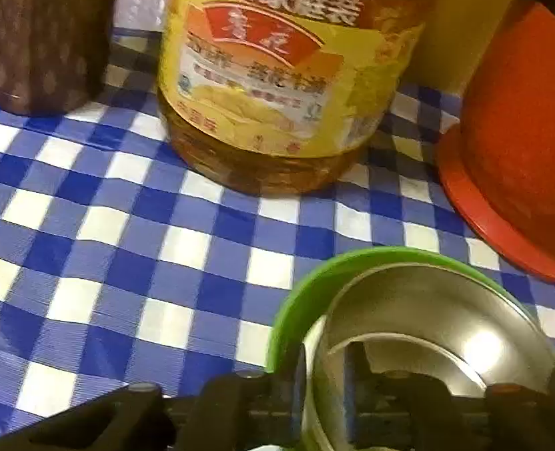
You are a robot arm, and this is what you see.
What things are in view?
Labelled bottle, dark container, red-orange object, green bowl, metal bowl, checked tablecloth, gripper
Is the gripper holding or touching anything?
Not clearly; it is in front of the bowls
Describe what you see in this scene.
A table with a blue and white checked cover holds several kitchen items, seen from above at an angle. A big bottle of golden-brown liquid with a yellow and red label stands at the back, with a dark container to its left and a red-orange object to its right. In front, a shiny metal bowl sits in a green one, near the dark gripper at the bottom edge.
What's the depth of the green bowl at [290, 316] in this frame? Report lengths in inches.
around 7.9 inches
